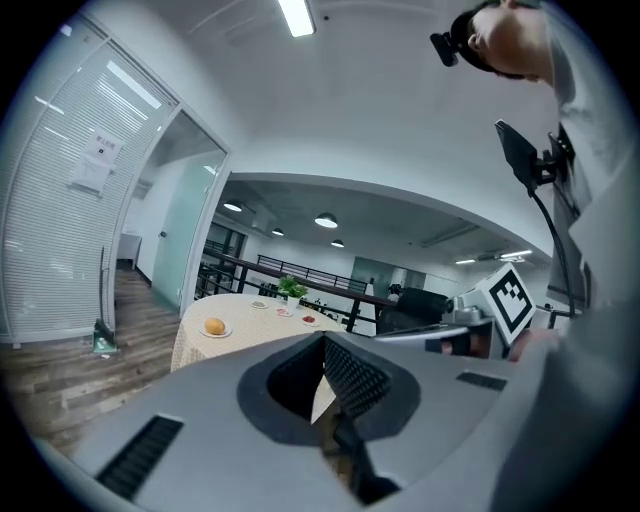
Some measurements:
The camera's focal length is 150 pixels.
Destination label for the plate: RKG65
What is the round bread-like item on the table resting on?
The round bread-like item is resting on a white plate.

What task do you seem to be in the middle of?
A person seems to be using a hand-held gripper near a table set with plates of food, probably to demonstrate handling them.

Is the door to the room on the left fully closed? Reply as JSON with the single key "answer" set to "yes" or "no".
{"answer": "no"}

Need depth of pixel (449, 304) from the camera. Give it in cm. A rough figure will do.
About 16 centimeters

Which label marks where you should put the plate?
RKG65

